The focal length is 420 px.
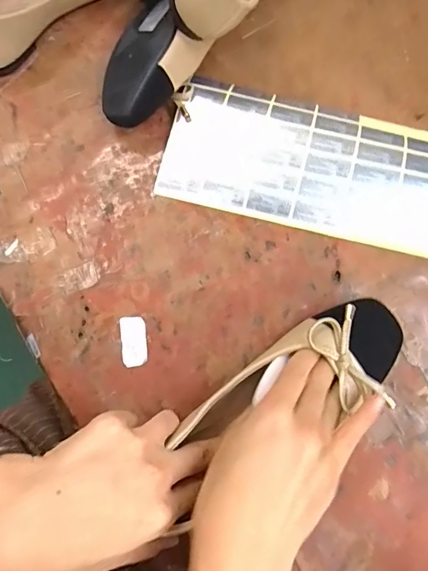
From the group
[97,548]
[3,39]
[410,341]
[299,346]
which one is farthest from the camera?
[3,39]

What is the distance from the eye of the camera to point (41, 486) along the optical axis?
238mm

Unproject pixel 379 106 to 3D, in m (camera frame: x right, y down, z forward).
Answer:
(0.161, -0.174, 0.392)

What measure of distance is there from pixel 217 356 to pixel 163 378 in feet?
0.155

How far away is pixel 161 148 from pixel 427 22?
12.04 inches

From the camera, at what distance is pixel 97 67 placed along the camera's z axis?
0.416 metres

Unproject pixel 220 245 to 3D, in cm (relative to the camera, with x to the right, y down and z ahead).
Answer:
(0.6, -3.6, 37.0)

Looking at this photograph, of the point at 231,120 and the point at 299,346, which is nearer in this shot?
the point at 299,346

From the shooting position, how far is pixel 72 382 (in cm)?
34.9

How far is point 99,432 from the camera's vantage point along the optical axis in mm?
258

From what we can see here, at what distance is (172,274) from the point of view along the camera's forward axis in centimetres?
36.7

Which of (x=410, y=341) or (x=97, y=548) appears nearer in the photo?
(x=97, y=548)

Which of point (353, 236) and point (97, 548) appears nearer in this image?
point (97, 548)

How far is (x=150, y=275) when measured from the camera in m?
0.367

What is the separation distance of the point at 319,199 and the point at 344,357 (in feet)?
0.467

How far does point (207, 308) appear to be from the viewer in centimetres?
35.9

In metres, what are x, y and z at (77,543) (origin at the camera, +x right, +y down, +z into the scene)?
(-0.073, 0.137, 0.239)

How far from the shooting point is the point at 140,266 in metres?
0.369

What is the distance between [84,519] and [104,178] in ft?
0.899

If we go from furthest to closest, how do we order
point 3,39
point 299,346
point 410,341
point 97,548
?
point 3,39 > point 410,341 > point 299,346 > point 97,548

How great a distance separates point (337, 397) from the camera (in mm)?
300

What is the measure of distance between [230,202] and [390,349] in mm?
180

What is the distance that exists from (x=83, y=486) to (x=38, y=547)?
3.4cm
